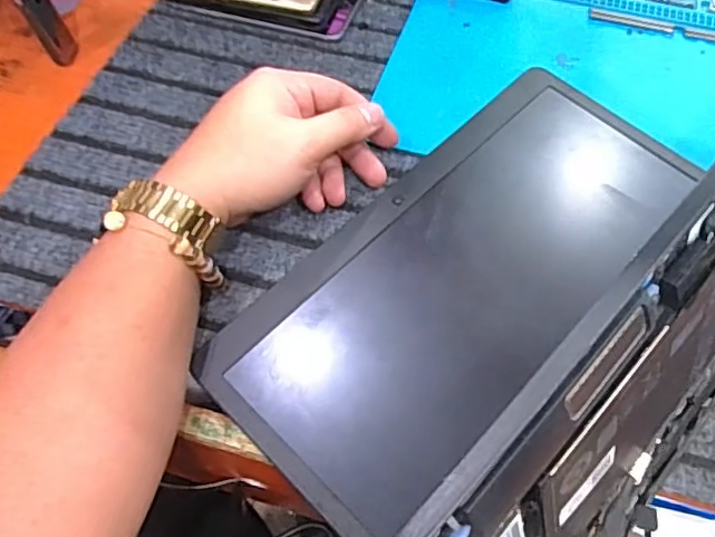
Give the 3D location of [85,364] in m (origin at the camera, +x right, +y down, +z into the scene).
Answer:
(-0.128, 0.045, 0.325)

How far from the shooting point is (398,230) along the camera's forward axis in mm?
414

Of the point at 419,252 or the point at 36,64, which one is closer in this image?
the point at 419,252

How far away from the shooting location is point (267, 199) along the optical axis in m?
0.38

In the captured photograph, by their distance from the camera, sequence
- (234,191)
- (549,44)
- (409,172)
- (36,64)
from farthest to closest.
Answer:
(36,64) → (549,44) → (409,172) → (234,191)

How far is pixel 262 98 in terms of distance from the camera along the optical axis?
0.38 meters

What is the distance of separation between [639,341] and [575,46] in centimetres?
41.1

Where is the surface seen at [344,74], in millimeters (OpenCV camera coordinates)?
(-9, -157, 503)

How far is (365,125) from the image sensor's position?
0.40 metres

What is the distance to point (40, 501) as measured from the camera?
0.31 meters

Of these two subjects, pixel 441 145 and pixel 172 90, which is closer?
pixel 441 145

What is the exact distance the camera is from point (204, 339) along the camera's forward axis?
39.8cm

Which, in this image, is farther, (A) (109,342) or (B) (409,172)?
(B) (409,172)

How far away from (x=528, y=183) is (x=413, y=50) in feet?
0.53

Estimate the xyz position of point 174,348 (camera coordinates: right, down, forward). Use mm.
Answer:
(-96, 42, 360)

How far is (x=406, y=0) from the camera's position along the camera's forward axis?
0.54m

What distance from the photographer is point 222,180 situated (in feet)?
1.22

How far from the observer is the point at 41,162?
48.1 cm

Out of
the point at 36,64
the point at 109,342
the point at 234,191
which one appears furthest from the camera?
the point at 36,64

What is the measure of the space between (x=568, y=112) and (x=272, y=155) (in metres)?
0.22

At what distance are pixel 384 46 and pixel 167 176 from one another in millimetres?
231

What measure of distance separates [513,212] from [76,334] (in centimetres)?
26.3
